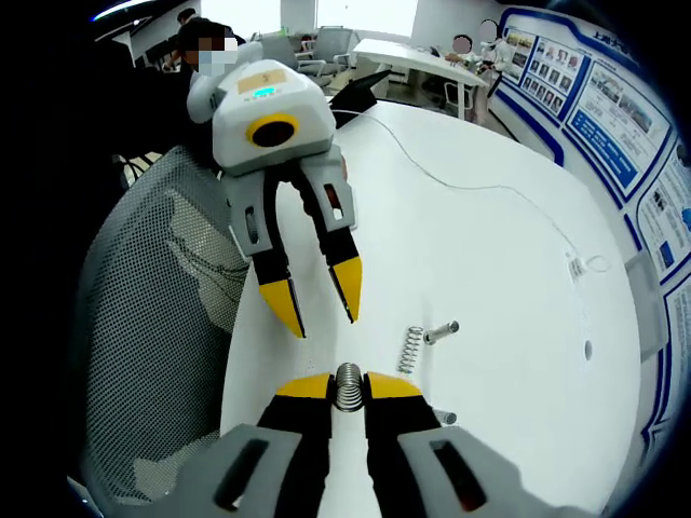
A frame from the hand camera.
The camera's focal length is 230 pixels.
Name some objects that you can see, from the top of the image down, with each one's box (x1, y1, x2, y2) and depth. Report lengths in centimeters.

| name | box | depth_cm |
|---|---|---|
| metal bolt | [424, 321, 460, 345] | 22.6 |
| metal bolt | [433, 409, 457, 425] | 15.4 |

